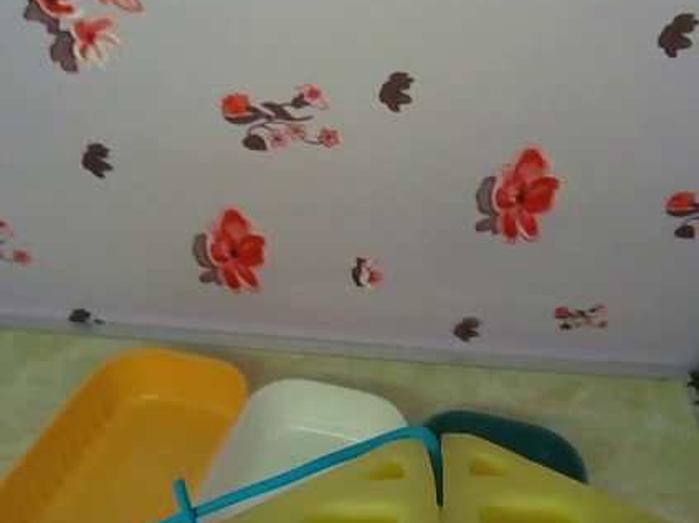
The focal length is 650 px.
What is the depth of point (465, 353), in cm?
80.9
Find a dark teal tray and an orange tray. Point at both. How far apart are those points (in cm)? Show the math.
Dark teal tray: at (534, 442), depth ≈ 63.3 cm
Orange tray: at (149, 421), depth ≈ 66.9 cm
Gap in the image plane ≈ 39.7 cm
Depth gap = 66.9 - 63.3 = 3.6 cm
Distance = sqrt(gap in the image plane^2 + depth gap^2) = sqrt(39.7^2 + 3.6^2) = 39.9 cm
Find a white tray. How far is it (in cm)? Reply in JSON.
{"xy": [296, 421], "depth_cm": 67.0}
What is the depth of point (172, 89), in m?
0.640
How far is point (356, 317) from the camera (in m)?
0.796
